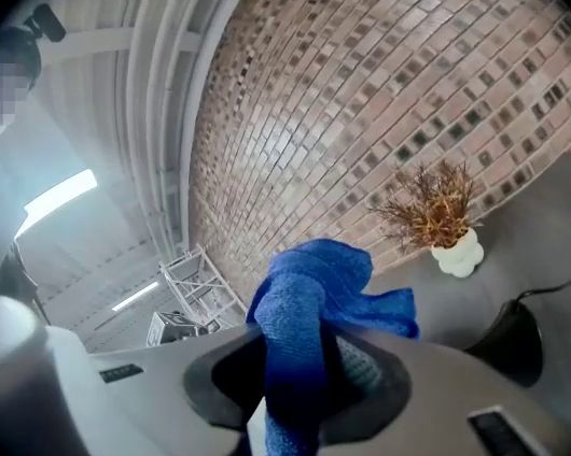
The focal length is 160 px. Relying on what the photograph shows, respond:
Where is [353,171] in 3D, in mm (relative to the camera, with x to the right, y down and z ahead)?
(272, -231, 607)

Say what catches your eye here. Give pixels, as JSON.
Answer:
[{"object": "blue cloth", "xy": [309, 289]}]

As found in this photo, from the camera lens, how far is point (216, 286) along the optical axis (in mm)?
2337

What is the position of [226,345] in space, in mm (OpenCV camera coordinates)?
(-28, 54, 62)

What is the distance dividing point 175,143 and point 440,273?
8.369 feet

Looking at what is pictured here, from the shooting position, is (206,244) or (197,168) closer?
(197,168)

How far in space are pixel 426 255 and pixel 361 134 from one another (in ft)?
1.580

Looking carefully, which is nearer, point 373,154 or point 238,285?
point 373,154

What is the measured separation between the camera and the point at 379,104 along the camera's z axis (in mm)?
445

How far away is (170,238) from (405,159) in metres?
3.476

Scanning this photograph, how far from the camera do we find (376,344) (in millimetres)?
57

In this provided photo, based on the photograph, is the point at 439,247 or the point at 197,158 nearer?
the point at 439,247

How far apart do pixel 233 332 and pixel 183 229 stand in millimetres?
3338

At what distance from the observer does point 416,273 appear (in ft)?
1.244

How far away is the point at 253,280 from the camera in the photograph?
163.1 centimetres

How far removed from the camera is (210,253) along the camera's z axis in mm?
2216

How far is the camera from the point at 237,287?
2.082 meters

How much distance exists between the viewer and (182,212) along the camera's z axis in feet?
8.007
